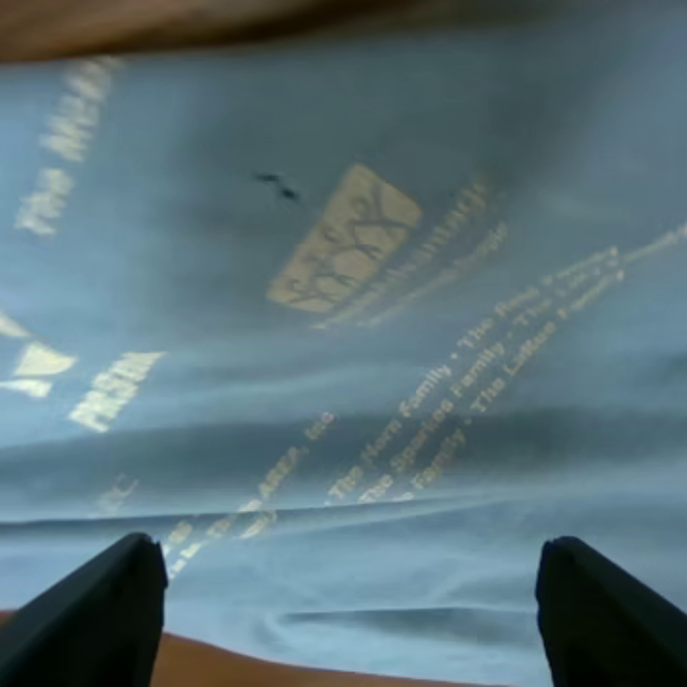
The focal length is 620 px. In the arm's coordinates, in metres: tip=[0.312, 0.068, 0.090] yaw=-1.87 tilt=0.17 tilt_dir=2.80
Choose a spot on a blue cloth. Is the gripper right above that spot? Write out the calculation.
Blue cloth: pixel (361, 312)
Going straight down, the gripper lands at: (353, 308)
Gap right in the picture ≈ 0.003 m
Gap up in the picture ≈ -0.006 m
Picture right, in the arm's axes = (cos(yaw), sin(yaw)) = (cos(-1.87), sin(-1.87)) = (-0.295, -0.956)
Picture up, in the arm's axes = (-sin(yaw), cos(yaw)) = (0.956, -0.295)
Move = gap right × picture right + gap up × picture up = 0.003 × (-0.295, -0.956) + (-0.006) × (0.956, -0.295) = (-0.007, -0.001) m
Goal = tip + move = (0.312, 0.068) + (-0.007, -0.001) = (0.305, 0.067) m
Distance to move = √((-0.007)² + (-0.001)²) = 0.007 m
Lined up (within 0.02 m)? 0.007 < 0.02, so yes
